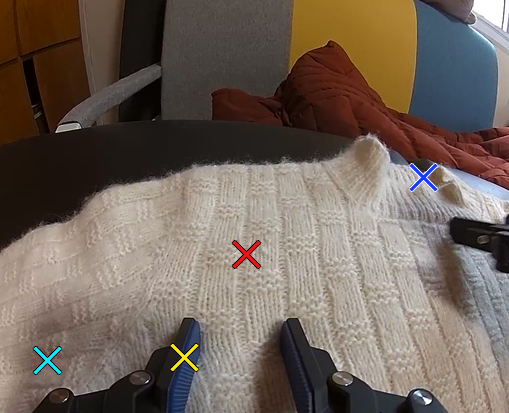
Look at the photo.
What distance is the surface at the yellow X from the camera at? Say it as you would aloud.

Eight centimetres

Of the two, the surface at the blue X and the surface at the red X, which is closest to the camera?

The surface at the red X

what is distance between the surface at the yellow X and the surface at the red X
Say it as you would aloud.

Six centimetres

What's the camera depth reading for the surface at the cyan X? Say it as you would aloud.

Nine centimetres

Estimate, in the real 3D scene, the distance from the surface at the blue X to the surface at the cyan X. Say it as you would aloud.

Thirty centimetres

